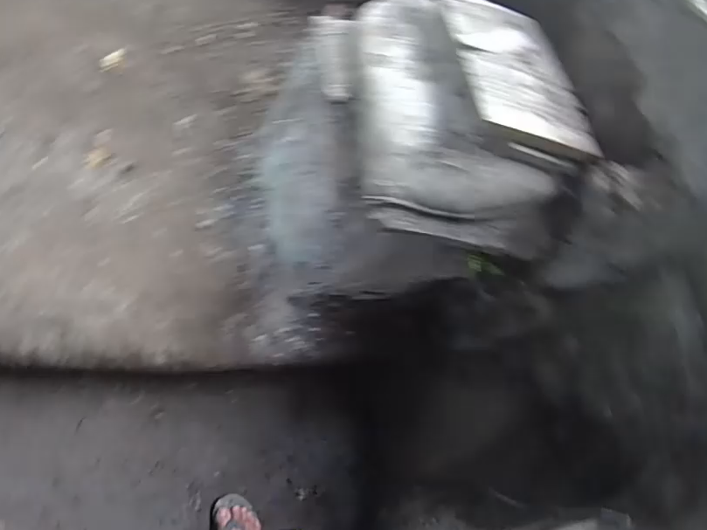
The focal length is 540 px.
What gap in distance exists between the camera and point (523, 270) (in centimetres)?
111.1

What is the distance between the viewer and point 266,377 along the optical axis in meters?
1.363

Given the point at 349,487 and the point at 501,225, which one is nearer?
the point at 501,225

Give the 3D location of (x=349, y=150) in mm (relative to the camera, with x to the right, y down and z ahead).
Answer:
(-4, -222, 1040)

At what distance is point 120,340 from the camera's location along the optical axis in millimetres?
1071

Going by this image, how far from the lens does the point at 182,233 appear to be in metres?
1.198

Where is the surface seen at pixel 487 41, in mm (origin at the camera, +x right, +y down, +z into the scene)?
(308, -450, 1048)

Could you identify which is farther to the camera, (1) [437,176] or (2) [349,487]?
(2) [349,487]

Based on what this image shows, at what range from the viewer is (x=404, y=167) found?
0.987 metres

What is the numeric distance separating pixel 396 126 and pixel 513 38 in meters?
0.385

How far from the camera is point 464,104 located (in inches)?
39.04

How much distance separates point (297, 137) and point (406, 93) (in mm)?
390

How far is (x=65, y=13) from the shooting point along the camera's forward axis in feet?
4.474

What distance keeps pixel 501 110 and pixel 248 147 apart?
2.219 ft

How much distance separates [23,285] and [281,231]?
0.600 m

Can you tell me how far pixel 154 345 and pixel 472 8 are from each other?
3.381 feet

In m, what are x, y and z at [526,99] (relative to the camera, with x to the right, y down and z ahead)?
(0.361, -0.312, 1.003)

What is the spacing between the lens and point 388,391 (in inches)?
53.30

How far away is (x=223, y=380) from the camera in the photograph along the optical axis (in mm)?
1345

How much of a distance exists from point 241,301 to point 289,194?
0.902ft
